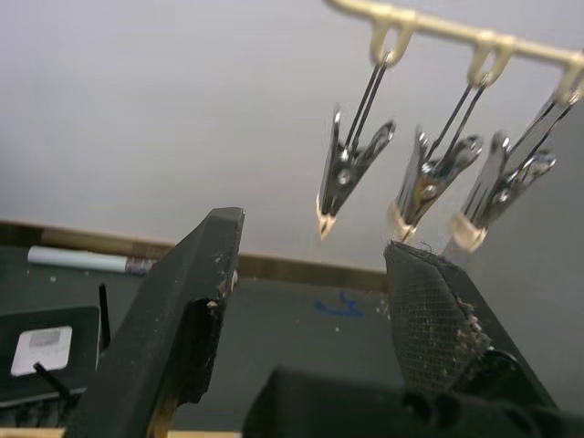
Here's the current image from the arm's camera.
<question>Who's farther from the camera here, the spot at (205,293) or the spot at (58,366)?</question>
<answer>spot at (58,366)</answer>
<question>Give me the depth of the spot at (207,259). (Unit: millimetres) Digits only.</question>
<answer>67</answer>
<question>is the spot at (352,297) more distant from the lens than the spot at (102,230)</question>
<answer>yep</answer>
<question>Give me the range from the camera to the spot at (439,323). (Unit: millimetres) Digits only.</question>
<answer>71</answer>
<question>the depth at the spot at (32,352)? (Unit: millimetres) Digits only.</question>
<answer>675</answer>
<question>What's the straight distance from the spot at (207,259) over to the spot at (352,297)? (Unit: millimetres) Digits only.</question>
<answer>972</answer>
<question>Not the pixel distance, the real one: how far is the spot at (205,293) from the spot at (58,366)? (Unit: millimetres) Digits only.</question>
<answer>781</answer>
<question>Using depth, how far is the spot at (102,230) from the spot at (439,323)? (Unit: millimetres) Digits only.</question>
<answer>904</answer>
